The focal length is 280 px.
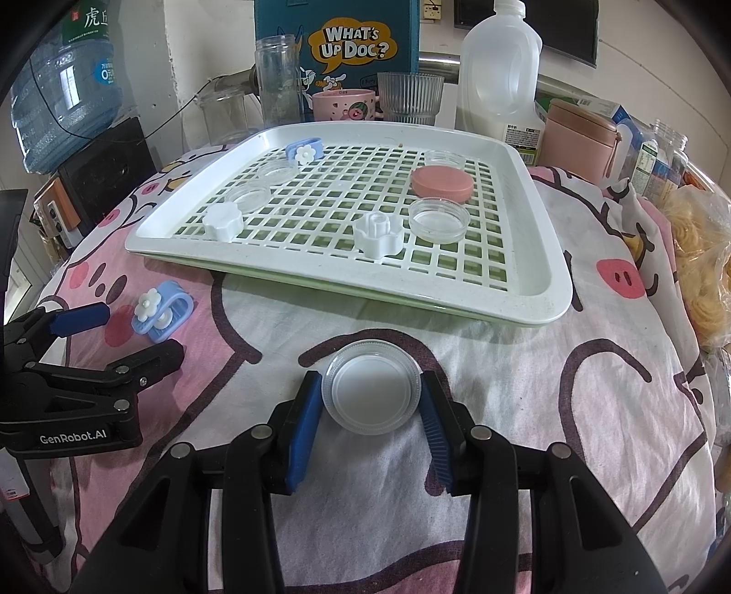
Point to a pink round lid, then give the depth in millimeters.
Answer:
(442, 183), 193 millimeters

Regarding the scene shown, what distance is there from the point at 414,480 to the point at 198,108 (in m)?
0.679

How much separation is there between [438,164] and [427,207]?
0.091 metres

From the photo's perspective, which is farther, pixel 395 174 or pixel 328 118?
pixel 328 118

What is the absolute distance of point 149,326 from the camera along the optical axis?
0.126m

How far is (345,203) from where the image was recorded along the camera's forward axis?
0.205 metres

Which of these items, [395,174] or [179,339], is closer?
[179,339]

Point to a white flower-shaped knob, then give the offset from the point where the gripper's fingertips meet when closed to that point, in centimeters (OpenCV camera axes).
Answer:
(378,232), offset (0.5, -7.8, 2.4)

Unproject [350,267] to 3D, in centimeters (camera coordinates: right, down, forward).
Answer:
(-0.7, -1.7, 12.1)

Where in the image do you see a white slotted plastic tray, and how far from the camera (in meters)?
[539, 238], 0.139 meters

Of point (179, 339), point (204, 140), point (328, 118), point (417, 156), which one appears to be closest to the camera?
point (179, 339)

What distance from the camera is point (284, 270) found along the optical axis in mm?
123

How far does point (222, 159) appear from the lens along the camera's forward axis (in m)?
0.248

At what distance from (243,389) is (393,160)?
0.806 feet

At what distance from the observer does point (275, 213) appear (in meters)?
0.203

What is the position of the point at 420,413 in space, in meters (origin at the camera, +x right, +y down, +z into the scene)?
(0.022, 0.045, 0.113)

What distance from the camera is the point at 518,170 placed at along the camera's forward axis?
0.196 m

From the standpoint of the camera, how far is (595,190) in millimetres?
201

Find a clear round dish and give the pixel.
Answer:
[440, 220]

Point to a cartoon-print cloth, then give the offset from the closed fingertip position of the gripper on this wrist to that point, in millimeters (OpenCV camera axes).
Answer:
(539, 411), offset (81, 14, -19)

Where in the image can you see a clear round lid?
(371, 386)

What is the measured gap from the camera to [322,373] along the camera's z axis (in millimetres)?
127

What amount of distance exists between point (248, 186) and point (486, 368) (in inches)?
9.86
